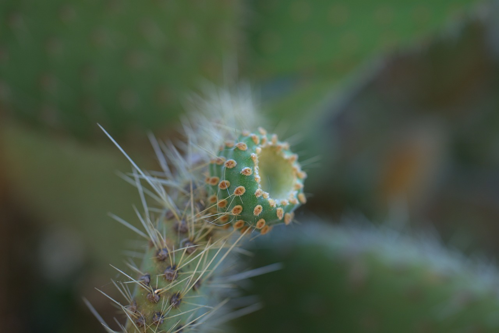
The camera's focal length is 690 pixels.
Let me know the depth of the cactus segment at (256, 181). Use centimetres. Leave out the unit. 21.1
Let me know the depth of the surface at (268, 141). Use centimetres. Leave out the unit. 22.8
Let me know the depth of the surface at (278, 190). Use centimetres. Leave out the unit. 23.0
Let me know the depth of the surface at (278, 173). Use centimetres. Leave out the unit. 23.3
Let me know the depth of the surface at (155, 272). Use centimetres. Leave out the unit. 22.0
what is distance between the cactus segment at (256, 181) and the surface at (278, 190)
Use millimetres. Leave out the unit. 20
